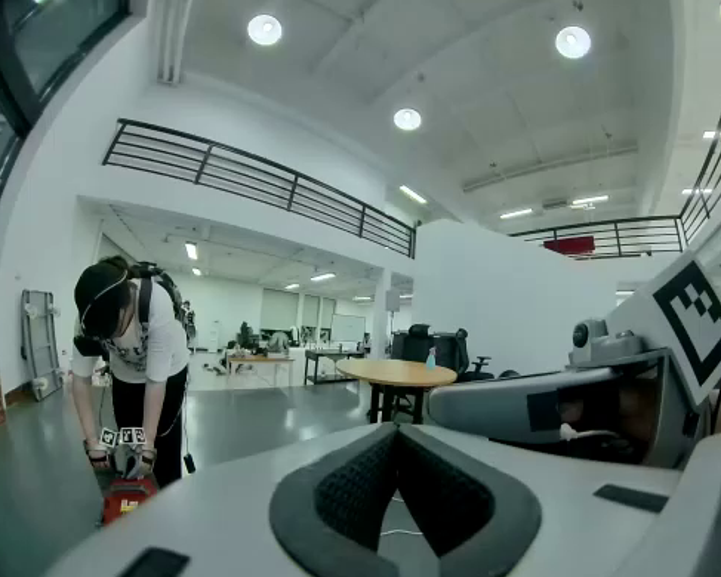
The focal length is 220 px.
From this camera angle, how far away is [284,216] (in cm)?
370.6

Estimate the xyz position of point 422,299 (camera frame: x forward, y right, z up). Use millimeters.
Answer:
(4866, 1388, -237)

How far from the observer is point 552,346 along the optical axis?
2.593 m

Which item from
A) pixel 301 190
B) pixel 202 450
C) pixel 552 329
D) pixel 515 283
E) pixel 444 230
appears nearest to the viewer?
pixel 202 450

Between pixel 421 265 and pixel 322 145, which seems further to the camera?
pixel 421 265

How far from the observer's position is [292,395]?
10.152ft

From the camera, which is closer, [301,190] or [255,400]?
[255,400]

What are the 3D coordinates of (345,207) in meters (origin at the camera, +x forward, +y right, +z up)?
(4.594, -0.326, 1.676)

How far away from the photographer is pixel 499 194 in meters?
6.527

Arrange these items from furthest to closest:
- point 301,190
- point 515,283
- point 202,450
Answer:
point 301,190 > point 515,283 > point 202,450

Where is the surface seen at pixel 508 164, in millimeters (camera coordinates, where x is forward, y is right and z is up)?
(5223, 4085, 3703)

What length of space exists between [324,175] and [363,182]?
990mm

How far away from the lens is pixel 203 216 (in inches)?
116.72

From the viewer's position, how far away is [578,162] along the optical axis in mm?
3946

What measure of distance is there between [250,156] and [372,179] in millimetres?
2739

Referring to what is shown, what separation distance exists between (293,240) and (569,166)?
7313 millimetres

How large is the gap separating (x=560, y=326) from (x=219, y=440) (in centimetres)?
452.5

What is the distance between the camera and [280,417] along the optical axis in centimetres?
225.8

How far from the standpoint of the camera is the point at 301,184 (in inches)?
158.52

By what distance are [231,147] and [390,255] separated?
367.7 centimetres

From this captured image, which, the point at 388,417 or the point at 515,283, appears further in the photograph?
the point at 515,283

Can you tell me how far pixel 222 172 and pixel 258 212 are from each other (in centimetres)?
93.1

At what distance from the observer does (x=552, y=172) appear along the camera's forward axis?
4.772 m
